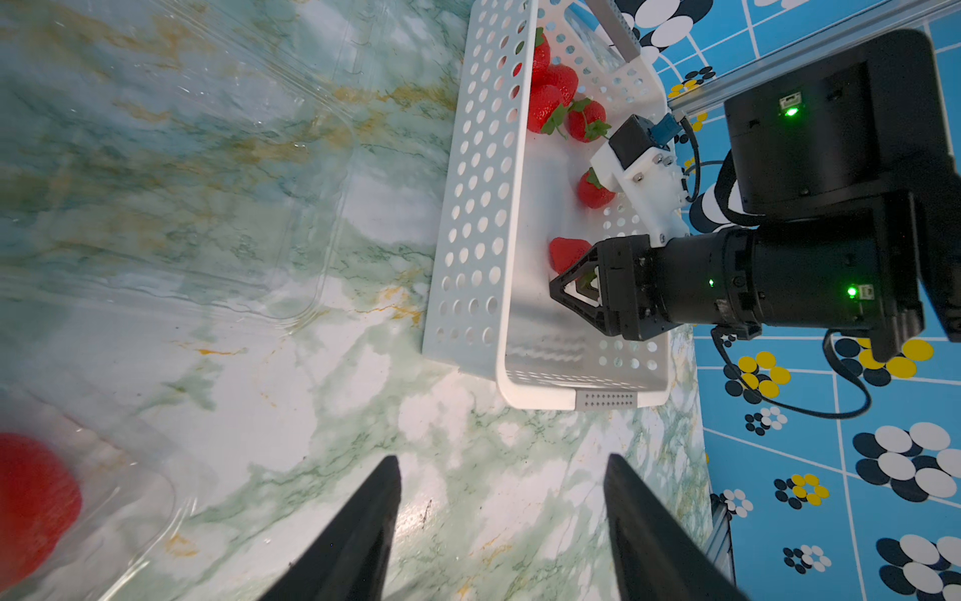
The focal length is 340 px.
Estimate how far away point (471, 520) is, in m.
0.235
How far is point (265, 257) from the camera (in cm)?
16.3
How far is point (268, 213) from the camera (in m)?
0.165
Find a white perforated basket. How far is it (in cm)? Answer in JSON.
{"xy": [498, 328], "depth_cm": 15.9}
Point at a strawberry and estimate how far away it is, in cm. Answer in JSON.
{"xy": [592, 201], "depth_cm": 34.6}
